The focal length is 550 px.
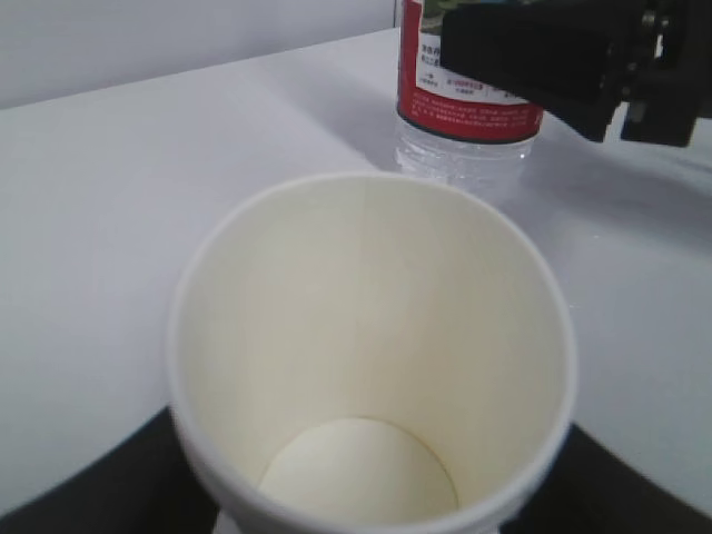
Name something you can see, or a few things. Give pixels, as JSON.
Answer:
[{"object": "cup", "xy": [373, 335]}]

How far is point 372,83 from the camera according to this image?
1.268 feet

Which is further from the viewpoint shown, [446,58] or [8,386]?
[446,58]

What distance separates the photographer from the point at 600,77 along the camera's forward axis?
0.611ft

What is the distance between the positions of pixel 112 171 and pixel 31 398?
143mm

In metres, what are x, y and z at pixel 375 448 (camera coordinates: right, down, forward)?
(0.005, 0.054, 0.149)

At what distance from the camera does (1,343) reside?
0.592ft

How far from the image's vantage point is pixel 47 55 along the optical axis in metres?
0.358

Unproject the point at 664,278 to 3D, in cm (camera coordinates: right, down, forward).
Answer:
(12.0, 1.2, 21.4)

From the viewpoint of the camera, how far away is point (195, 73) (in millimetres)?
397

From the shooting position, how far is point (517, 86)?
0.204 metres

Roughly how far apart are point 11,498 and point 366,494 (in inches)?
3.49

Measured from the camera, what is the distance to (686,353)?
182 millimetres

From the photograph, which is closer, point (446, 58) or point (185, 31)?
point (446, 58)

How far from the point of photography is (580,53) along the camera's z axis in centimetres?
18.7

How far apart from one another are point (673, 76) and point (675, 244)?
0.084m

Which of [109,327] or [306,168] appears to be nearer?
[109,327]

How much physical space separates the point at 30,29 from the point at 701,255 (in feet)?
1.281
